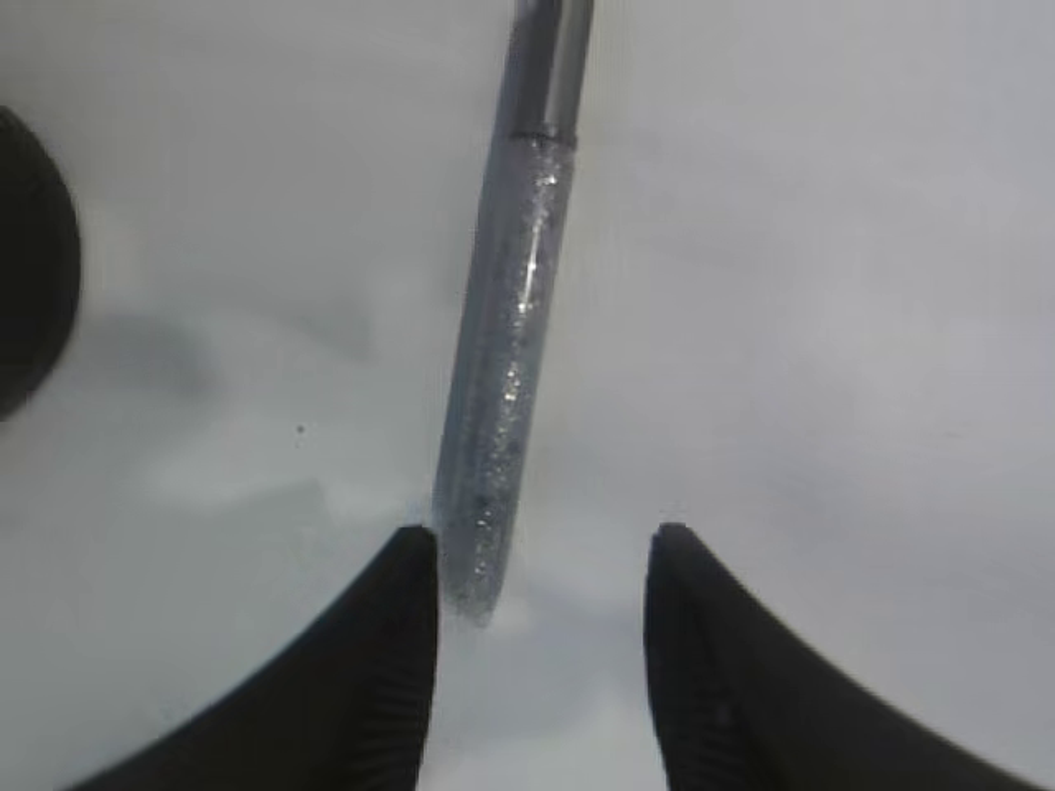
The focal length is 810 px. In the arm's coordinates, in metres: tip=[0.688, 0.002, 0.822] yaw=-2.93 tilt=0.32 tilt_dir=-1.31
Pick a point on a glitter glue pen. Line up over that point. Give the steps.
Glitter glue pen: at (503, 396)
Where the gripper would land: (544, 501)
Error right in the picture ≈ -0.009 m
Error up in the picture ≈ 0.023 m
Picture right, in the arm's axes = (cos(yaw), sin(yaw)) = (cos(-2.93), sin(-2.93)) = (-0.978, -0.210)
Picture up, in the arm's axes = (-sin(yaw), cos(yaw)) = (0.210, -0.978)
Move = error right × picture right + error up × picture up = -0.009 × (-0.978, -0.210) + 0.023 × (0.210, -0.978) = (0.014, -0.021) m
Goal = tip + move = (0.688, 0.002) + (0.014, -0.021) = (0.702, -0.019) m
Distance to move = √(0.014² + (-0.021)²) = 0.025 m
Lined up before the move (within 0.02 m)? 0.025 ≥ 0.02, so no
